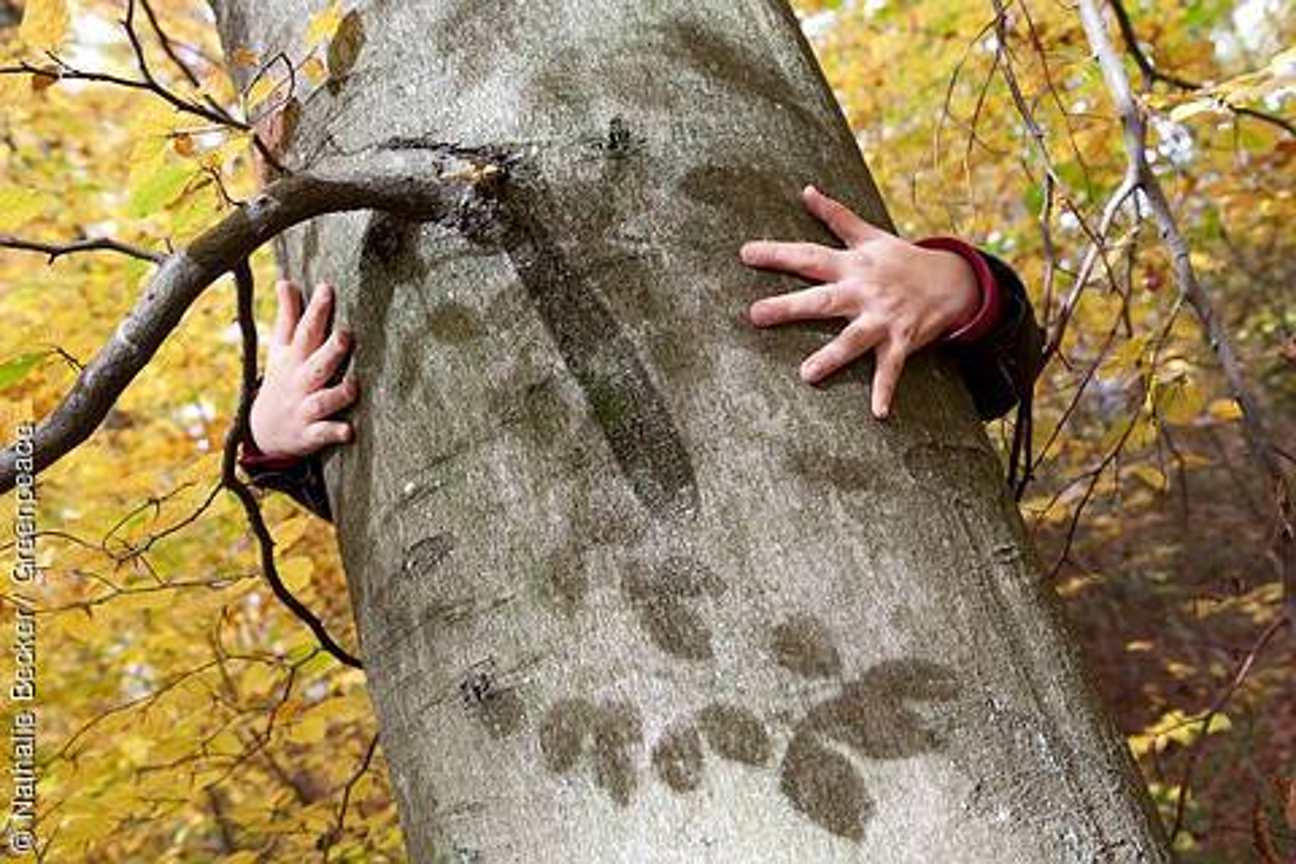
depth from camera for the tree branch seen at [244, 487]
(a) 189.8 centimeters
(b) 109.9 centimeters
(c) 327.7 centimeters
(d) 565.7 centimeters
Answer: (b)
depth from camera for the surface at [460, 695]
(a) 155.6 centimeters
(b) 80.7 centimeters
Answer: (b)
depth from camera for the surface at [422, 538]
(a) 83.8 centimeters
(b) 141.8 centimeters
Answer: (a)
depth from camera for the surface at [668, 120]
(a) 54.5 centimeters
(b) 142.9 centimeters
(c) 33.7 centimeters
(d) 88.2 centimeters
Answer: (d)
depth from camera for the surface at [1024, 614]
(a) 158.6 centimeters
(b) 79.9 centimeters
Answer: (b)
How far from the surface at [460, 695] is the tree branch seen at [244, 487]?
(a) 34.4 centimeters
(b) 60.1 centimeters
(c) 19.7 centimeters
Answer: (a)
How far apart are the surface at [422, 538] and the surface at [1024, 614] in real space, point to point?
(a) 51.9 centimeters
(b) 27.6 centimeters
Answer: (b)
